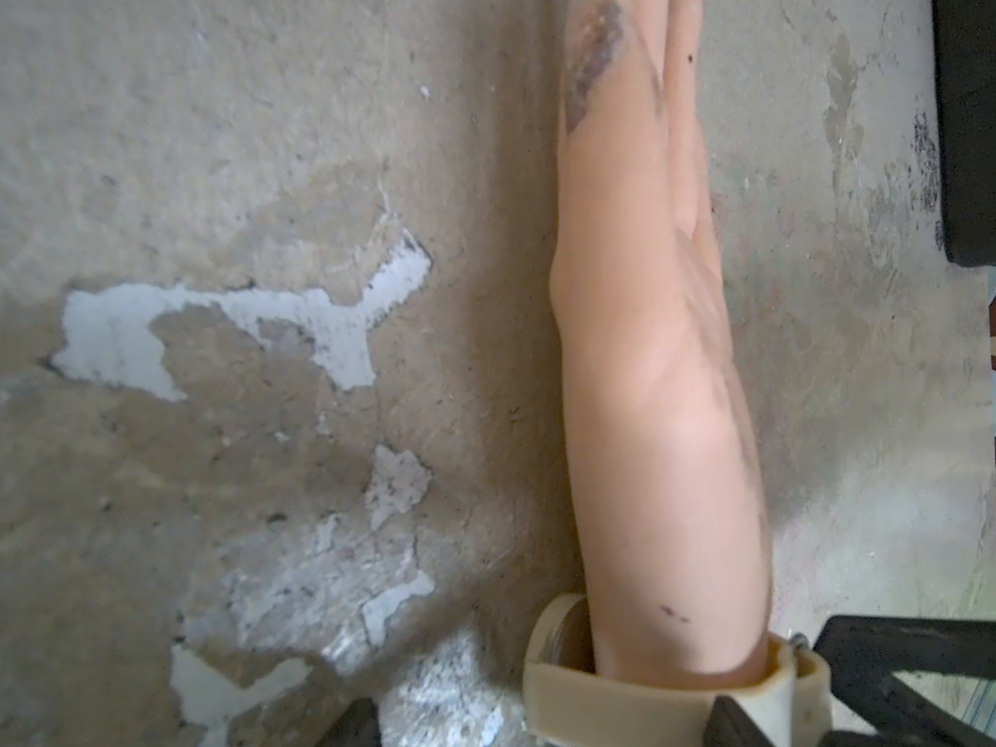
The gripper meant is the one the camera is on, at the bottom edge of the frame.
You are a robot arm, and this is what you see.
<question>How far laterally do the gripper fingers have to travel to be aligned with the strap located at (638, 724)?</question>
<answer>right: 17 mm</answer>
